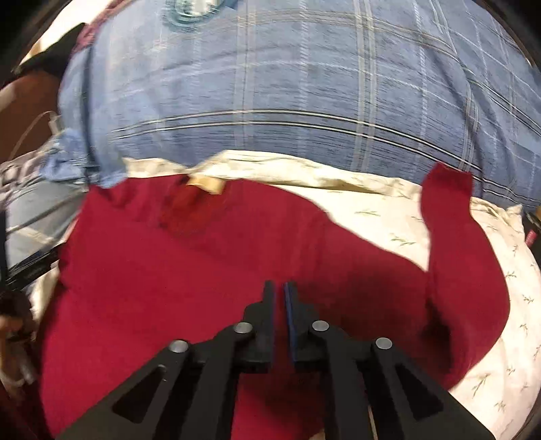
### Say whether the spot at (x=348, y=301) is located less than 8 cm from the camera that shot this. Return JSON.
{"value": false}

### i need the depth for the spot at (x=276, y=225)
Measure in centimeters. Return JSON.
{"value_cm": 20.8}

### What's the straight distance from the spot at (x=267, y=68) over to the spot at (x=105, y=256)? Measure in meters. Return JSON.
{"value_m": 0.288}

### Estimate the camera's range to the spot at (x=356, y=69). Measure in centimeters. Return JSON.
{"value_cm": 17.7}

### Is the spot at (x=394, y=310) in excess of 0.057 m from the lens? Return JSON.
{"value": true}

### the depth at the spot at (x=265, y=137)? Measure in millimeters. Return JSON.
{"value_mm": 248}

